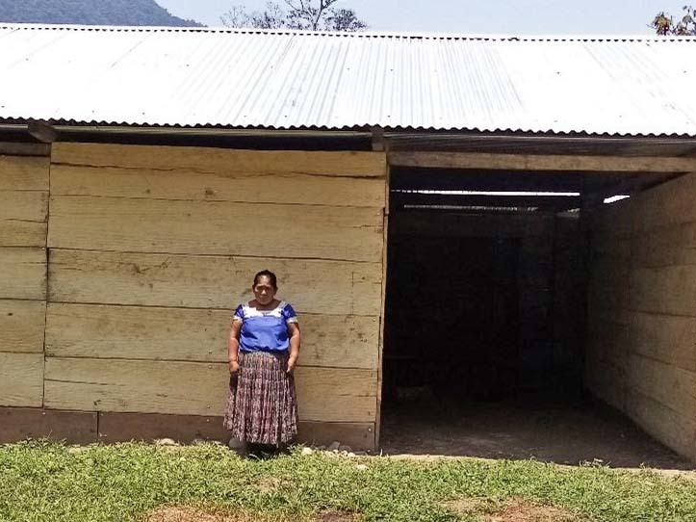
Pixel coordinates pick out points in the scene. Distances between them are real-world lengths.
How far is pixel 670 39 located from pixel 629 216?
2076 mm

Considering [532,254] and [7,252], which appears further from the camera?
[532,254]

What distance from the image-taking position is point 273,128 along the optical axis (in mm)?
5435

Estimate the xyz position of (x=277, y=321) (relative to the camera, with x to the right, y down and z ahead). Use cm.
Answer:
(-48, 41, 565)

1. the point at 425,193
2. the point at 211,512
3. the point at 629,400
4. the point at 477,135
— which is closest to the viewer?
the point at 211,512

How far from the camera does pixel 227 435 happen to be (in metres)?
5.96

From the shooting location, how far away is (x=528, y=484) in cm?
514

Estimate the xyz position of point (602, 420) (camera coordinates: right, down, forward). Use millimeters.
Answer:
(2320, 1456, 7659)

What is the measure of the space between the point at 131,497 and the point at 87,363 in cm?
155

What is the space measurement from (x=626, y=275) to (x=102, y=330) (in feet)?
15.6

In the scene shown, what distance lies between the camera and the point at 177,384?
5948 millimetres

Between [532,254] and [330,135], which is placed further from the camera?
[532,254]

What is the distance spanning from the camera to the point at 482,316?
10317 millimetres

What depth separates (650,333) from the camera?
22.7 feet

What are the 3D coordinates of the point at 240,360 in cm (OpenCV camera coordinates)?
(-74, 68, 564)

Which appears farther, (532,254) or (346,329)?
(532,254)

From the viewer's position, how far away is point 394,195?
9.74 m

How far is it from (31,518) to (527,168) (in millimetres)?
3893

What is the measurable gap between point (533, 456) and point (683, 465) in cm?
102

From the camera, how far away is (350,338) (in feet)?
19.5

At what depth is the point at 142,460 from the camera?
5.39m

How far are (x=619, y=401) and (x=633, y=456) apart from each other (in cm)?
172

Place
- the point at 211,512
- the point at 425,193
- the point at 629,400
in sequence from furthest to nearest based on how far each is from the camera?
the point at 425,193 > the point at 629,400 > the point at 211,512
